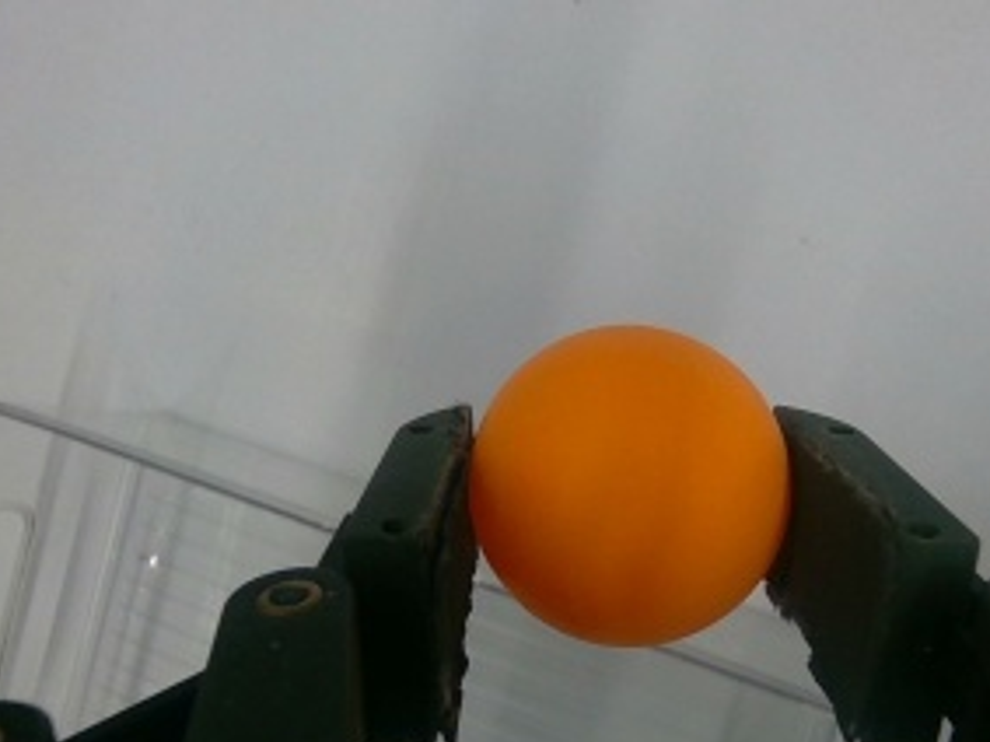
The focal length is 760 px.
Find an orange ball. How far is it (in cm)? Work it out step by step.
Position in the image: (631, 456)
Opposite edges: (470, 484), (785, 484)
Size in the image = 785 - 470 = 315 px
Actual size ≈ 3.2 cm
Distance = focal length * actual size / size in the image = 760 * 3.2 / 315 = 7.7 cm
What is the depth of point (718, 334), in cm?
21.9
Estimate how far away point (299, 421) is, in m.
0.255
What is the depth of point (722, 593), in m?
0.074
